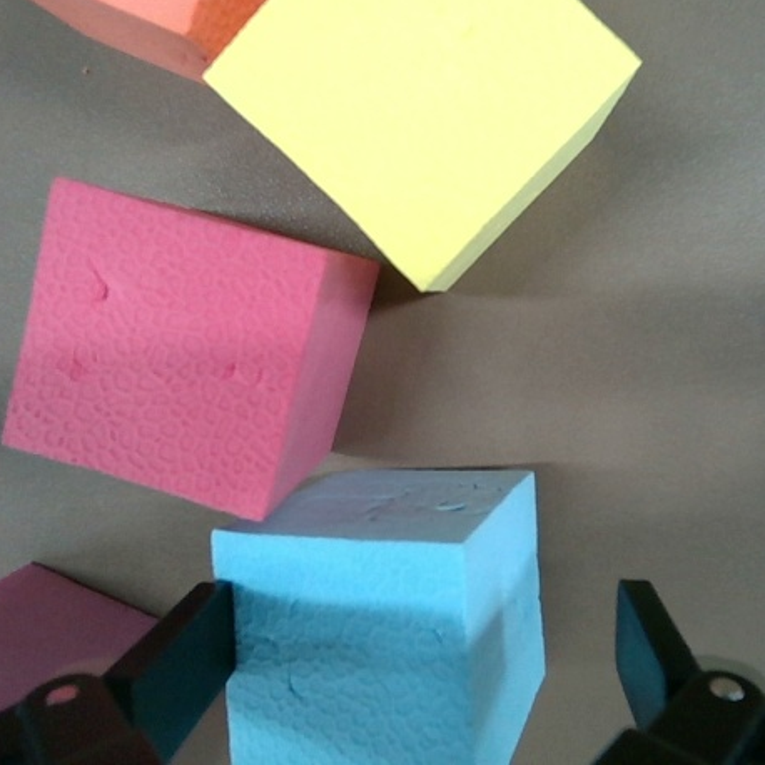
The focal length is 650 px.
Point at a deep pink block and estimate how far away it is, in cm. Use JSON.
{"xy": [191, 339], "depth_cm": 13.2}
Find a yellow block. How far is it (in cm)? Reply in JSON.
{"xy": [433, 89], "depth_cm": 12.2}
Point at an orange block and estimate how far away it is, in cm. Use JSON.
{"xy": [172, 14], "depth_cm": 12.6}
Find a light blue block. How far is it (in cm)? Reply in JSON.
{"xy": [388, 618], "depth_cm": 13.6}
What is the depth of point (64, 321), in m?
0.133
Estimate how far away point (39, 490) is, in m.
0.202
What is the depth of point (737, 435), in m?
0.188
